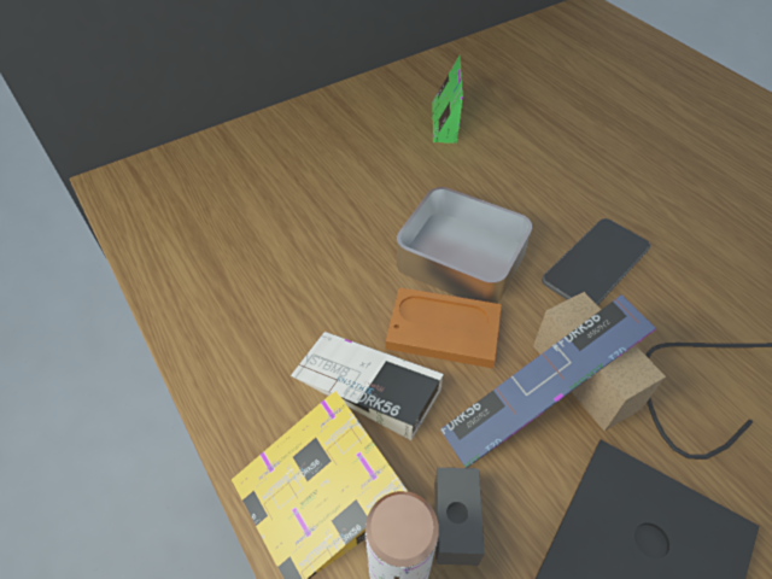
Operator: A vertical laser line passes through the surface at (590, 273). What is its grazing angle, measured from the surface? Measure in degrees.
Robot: 90
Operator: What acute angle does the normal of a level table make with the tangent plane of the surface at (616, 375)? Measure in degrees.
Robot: 90
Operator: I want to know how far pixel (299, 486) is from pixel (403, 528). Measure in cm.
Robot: 16.2
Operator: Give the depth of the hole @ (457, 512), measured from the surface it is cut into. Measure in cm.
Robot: 1.2
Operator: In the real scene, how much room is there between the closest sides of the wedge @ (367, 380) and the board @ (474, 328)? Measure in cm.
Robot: 1.5
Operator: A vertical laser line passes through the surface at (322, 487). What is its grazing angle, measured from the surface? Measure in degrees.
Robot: 67
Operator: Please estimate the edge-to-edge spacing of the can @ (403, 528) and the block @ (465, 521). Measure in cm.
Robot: 0.7
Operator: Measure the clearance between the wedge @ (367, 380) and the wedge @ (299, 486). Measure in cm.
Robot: 1.2
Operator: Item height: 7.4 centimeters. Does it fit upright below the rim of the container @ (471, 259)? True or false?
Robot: false
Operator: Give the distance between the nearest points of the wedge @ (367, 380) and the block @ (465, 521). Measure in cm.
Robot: 4.9
